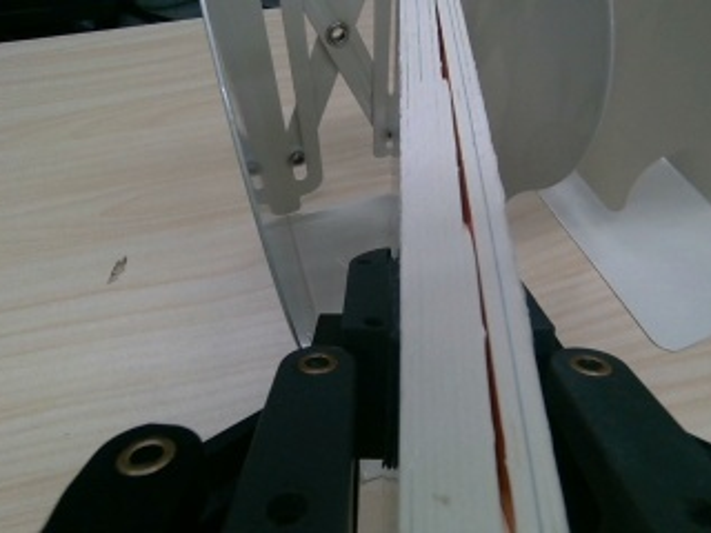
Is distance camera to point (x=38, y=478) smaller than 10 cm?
No

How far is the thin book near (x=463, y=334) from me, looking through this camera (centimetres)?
Its depth is about 6.9 cm.

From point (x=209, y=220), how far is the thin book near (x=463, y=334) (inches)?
approx 8.4 in

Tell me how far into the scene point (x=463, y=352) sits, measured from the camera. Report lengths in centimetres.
Somewhere near 6.7 cm.

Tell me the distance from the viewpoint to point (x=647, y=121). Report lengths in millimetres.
Maybe 194 mm.

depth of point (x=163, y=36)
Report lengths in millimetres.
Estimated at 358 mm.

